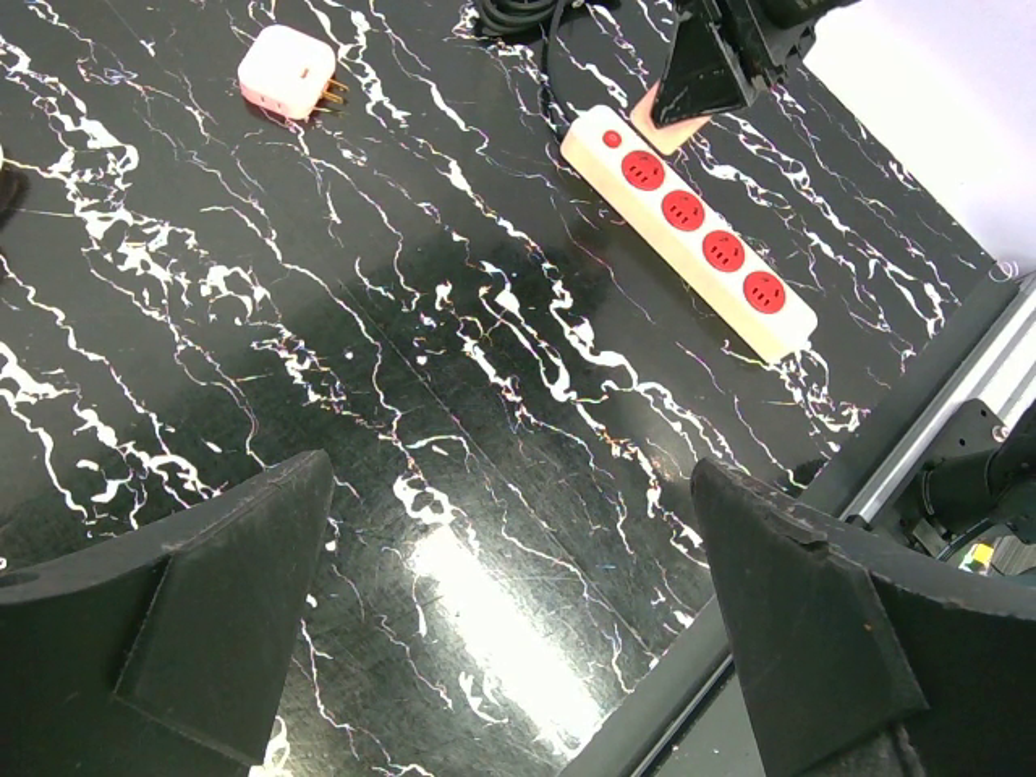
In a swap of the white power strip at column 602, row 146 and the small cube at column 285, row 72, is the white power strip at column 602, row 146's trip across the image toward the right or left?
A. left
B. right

A.

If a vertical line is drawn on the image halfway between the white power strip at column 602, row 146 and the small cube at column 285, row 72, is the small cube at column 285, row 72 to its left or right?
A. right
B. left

B.

